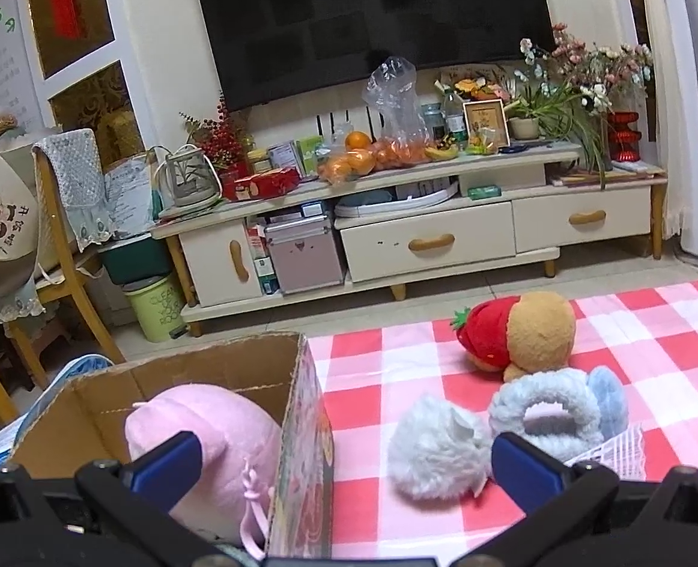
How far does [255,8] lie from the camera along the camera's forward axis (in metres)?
1.271

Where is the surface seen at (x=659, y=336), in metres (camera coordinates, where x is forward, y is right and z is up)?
(0.338, 0.287, -0.041)

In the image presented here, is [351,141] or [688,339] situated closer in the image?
[688,339]

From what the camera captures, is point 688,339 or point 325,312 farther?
point 325,312

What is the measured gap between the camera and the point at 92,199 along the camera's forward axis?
4.407 ft

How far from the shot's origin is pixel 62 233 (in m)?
1.205

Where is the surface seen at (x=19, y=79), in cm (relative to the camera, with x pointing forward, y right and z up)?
(139.8, -141.6, 93.4)

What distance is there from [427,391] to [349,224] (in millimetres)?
976

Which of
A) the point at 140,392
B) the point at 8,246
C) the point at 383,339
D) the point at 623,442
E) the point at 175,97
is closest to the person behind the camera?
the point at 623,442

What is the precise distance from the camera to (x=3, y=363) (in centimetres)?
136.2

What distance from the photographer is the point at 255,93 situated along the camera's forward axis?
4.564 feet

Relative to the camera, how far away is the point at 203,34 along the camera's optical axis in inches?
53.35

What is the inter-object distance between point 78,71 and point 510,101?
5.306 ft

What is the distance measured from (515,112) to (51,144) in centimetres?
148.2

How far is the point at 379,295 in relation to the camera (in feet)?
4.718

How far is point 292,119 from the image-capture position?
4.792ft

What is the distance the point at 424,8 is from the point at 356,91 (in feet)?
1.235
